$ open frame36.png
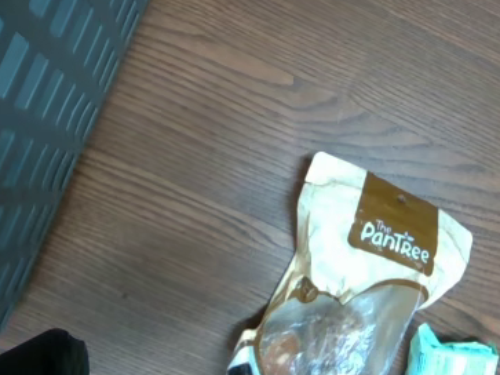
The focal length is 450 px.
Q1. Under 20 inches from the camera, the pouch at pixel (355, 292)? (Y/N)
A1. Y

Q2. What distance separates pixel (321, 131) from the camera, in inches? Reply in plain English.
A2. 14.8 inches.

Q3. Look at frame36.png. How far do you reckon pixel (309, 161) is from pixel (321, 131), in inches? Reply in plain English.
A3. Somewhere around 1.1 inches.

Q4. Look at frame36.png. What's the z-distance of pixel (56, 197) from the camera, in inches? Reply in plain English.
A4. I'd estimate 13.2 inches.

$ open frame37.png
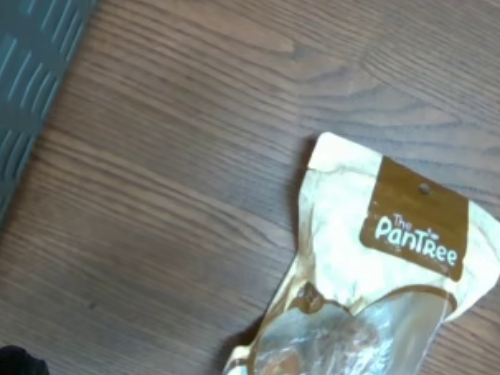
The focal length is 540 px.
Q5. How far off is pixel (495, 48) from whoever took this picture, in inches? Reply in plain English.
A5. Somewhere near 15.1 inches.

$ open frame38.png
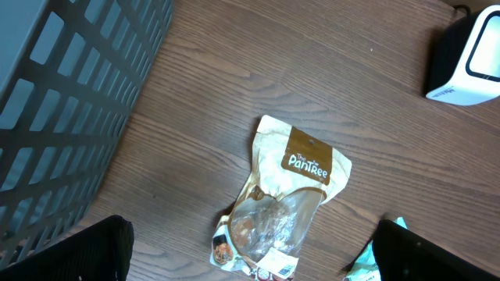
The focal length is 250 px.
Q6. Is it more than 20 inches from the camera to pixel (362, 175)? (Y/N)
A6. N

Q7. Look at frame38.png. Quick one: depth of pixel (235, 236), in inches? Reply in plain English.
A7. It's about 13.0 inches away.

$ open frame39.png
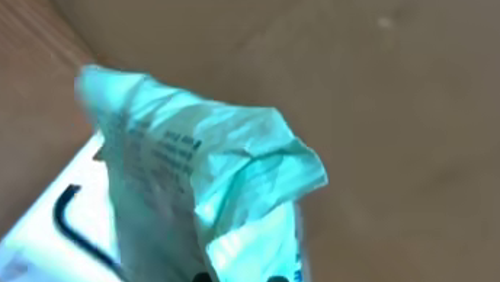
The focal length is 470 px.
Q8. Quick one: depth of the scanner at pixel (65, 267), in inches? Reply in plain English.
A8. About 10.7 inches.

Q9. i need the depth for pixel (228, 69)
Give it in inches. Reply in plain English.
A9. Its depth is about 14.2 inches.

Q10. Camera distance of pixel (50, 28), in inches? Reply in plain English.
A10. Looks like 15.3 inches.

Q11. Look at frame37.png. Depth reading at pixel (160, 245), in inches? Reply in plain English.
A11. Looks like 14.5 inches.

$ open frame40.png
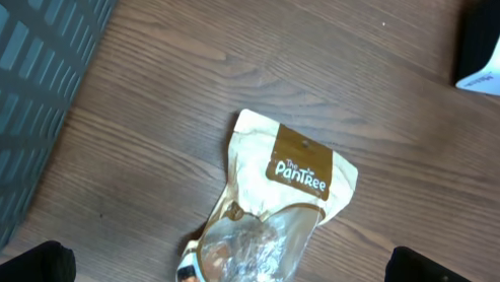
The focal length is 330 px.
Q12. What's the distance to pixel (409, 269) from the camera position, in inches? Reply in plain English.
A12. The camera is 3.5 inches from pixel (409, 269).

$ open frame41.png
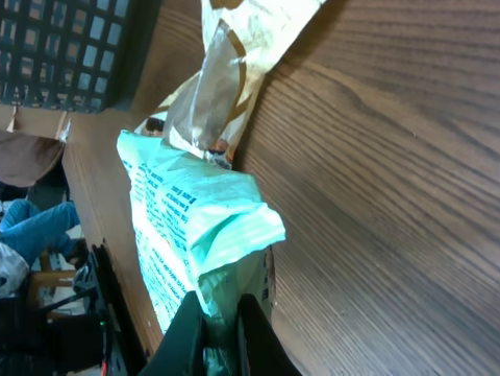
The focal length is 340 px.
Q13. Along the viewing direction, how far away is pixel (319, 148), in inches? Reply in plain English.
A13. About 9.2 inches from the camera.

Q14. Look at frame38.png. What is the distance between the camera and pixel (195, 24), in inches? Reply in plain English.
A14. It's about 14.6 inches away.

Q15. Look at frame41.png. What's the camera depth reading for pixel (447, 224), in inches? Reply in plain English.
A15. 6.8 inches or so.

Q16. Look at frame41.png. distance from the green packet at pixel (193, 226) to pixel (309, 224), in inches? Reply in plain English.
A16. About 6.1 inches apart.

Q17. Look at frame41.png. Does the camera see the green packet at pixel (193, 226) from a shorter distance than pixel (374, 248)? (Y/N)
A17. Y

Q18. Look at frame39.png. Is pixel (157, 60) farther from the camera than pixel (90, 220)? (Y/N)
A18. Y

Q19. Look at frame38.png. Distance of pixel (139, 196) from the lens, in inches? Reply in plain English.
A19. 13.9 inches, roughly.

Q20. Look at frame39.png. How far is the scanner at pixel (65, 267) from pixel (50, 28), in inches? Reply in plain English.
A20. About 8.3 inches, straight-line.

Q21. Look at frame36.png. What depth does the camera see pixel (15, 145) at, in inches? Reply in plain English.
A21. Around 9.2 inches.

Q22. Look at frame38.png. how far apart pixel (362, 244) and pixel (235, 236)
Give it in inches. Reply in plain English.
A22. Around 8.0 inches, point to point.

